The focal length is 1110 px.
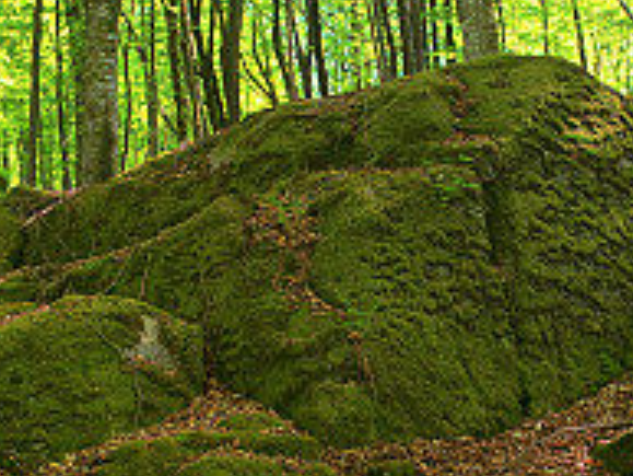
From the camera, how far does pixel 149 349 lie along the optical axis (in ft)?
25.9

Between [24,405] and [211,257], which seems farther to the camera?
[211,257]

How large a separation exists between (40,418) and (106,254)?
3.49m

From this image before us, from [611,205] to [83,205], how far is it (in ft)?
16.9

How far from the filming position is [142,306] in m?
8.23

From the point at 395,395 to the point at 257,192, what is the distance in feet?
9.99

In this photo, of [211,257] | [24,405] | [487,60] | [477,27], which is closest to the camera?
[24,405]

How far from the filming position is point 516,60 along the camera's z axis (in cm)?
1105

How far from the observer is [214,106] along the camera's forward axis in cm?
1629

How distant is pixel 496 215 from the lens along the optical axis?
957cm

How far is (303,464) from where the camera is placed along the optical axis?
662 centimetres

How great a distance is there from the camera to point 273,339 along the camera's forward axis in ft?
27.0

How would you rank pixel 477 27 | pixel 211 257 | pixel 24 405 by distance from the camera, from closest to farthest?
pixel 24 405
pixel 211 257
pixel 477 27

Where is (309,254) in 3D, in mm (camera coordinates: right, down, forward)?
(-101, 128, 8950)

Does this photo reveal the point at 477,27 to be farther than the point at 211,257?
Yes

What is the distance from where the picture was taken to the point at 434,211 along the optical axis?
927 centimetres

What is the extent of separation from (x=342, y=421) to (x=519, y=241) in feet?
8.58

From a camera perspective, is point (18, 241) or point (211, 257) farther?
point (18, 241)

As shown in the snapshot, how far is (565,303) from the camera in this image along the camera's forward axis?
9.35 metres

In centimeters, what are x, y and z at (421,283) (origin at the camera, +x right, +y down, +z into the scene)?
(73, 34, 875)

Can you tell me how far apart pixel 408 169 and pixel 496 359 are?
6.22ft

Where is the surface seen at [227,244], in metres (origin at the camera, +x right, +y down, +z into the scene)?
(-0.77, 0.05, 9.22)

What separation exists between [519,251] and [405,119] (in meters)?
1.61
